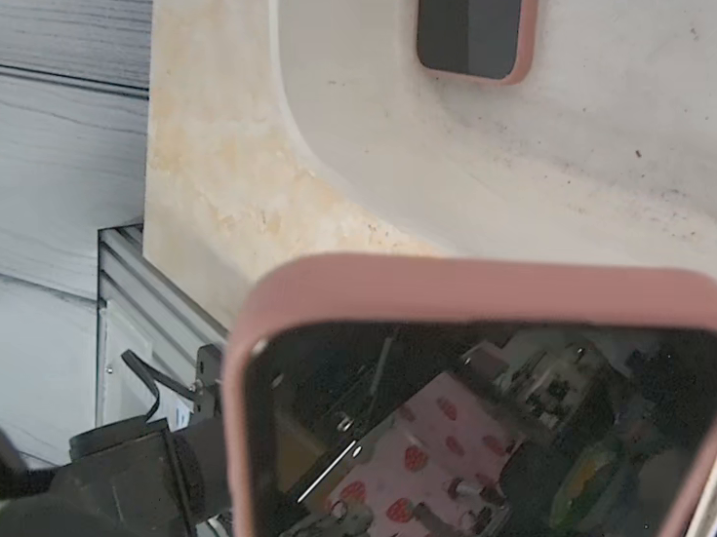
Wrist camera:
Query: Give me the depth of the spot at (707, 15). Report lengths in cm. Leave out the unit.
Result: 22.9
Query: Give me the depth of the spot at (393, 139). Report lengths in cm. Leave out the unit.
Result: 34.1
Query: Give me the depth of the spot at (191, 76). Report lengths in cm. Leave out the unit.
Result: 57.8
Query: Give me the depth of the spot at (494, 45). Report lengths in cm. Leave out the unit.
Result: 31.0
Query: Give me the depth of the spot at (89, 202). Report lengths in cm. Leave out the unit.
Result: 75.6
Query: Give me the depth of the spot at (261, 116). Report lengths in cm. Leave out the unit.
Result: 50.9
